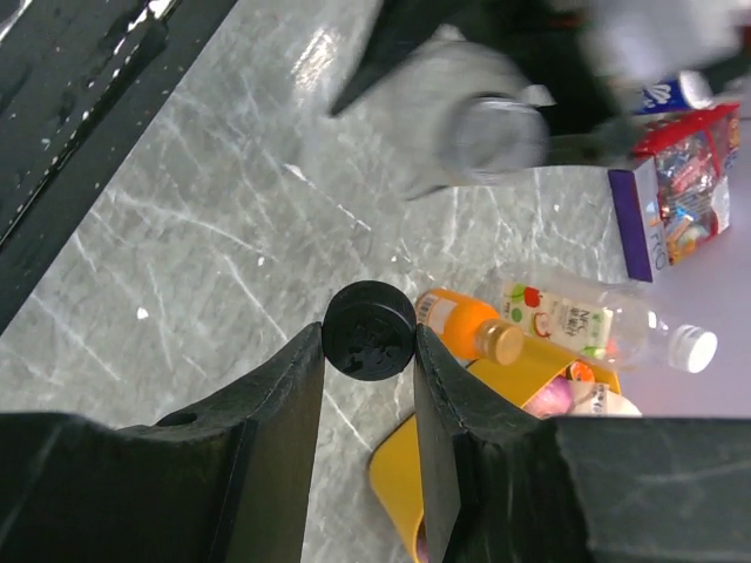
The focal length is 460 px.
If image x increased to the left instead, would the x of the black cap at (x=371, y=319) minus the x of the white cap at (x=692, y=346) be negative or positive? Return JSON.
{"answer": "positive"}

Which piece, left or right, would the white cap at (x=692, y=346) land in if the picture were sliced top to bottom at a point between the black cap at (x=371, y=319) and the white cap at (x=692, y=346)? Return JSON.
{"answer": "right"}

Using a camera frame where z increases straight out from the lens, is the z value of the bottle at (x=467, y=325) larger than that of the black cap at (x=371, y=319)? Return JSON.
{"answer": "yes"}

